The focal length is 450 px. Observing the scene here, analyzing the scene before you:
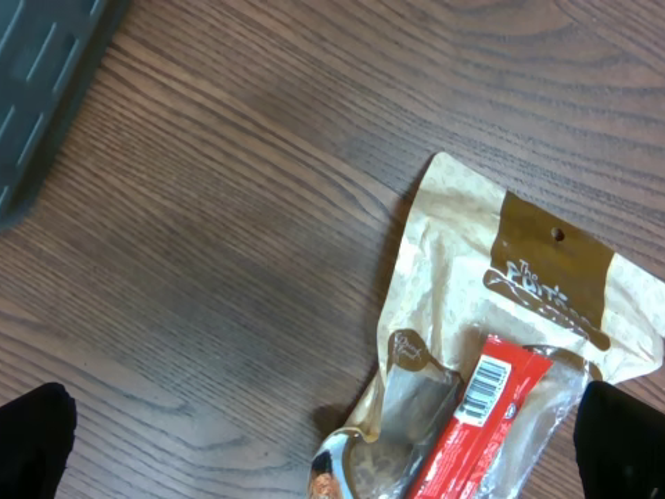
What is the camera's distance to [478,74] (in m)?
0.24

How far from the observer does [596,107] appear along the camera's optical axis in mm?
243

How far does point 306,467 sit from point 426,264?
0.452 feet

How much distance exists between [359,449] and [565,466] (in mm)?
124

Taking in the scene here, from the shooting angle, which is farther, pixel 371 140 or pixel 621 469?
pixel 371 140

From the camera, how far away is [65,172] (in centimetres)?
23.8

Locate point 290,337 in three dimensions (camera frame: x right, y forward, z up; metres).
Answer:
(-0.024, 0.250, -0.049)

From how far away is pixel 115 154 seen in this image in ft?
0.78

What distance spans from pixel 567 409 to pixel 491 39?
19.2 cm

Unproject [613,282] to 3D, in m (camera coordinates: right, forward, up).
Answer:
(0.150, 0.245, -0.017)

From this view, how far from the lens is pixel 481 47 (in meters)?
0.24

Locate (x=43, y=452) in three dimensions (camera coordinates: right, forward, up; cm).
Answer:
(-5.3, 7.9, -3.7)

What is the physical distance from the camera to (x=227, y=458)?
0.26 meters

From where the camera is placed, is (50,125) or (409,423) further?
(409,423)

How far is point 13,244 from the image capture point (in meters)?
0.24

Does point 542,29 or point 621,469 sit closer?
point 621,469

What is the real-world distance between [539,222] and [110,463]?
0.28 metres

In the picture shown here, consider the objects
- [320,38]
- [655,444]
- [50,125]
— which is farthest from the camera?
[320,38]

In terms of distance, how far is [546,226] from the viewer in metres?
0.24

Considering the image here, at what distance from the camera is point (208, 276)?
0.806ft

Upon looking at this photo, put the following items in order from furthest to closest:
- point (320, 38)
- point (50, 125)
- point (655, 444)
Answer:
point (320, 38) > point (50, 125) > point (655, 444)

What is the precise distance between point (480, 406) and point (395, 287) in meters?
0.07

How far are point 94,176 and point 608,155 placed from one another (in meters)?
0.28
